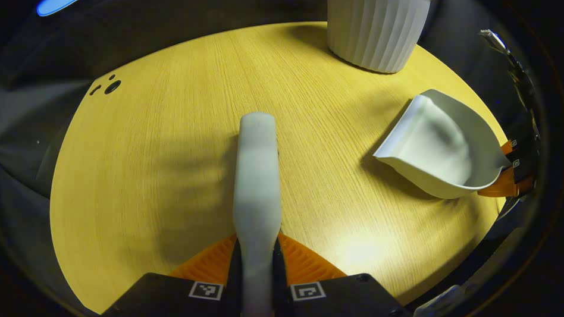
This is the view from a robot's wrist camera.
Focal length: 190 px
How far is the point at [326, 57] from me, looking through this camera?
[A] 215 millimeters
[B] 308 millimeters
Answer:
B
How far is the point at [231, 231] from me, looking through this camera?
[A] 171 millimeters
[B] 300 millimeters
[C] 525 millimeters
[D] 97 millimeters
Answer:
A
How far is the point at [198, 179] from me, looking through this camera?
[A] 192 millimeters
[B] 358 millimeters
[C] 671 millimeters
Answer:
A
How far is the point at [286, 82] from me, looking through this camera?
[A] 135 millimeters
[B] 69 millimeters
[C] 266 millimeters
[D] 35 millimeters
Answer:
C
How far is the point at [291, 163] from me, looking through this camera?
[A] 206 millimeters
[B] 919 millimeters
[C] 435 millimeters
[D] 1940 millimeters
Answer:
A
How far is the point at [238, 293] from me, looking through this camera?
[A] 157 millimeters
[B] 730 millimeters
[C] 73 millimeters
[D] 338 millimeters
Answer:
C
Guess how far the point at [323, 107] is from the lens.
[A] 243 millimeters
[B] 505 millimeters
Answer:
A
